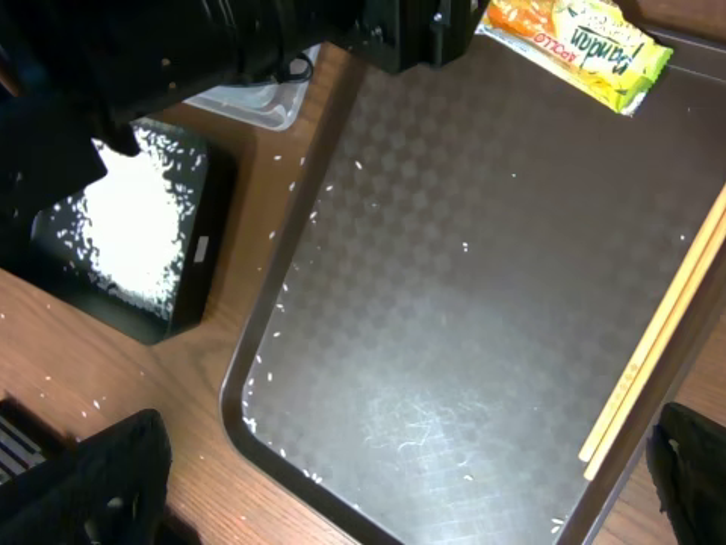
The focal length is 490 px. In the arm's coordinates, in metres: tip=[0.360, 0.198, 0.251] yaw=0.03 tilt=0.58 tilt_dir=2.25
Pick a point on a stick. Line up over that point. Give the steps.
Stick: at (716, 212)
Spot straight below the gripper: (541, 329)
Gap right in the picture ≈ 0.102 m
Gap up in the picture ≈ 0.075 m
Picture right, in the arm's axes = (cos(yaw), sin(yaw)) = (cos(0.03), sin(0.03)) = (1.000, 0.030)
Picture up, in the arm's axes = (-sin(yaw), cos(yaw)) = (-0.030, 1.000)
Move = gap right × picture right + gap up × picture up = 0.102 × (1.000, 0.030) + 0.075 × (-0.030, 1.000) = (0.100, 0.078) m
New position = tip + move = (0.360, 0.198) + (0.100, 0.078) = (0.460, 0.276) m
Distance to move = √(0.100² + 0.078²) = 0.127 m
Lined up to begin with (within 0.02 m)? 0.127 ≥ 0.02, so no
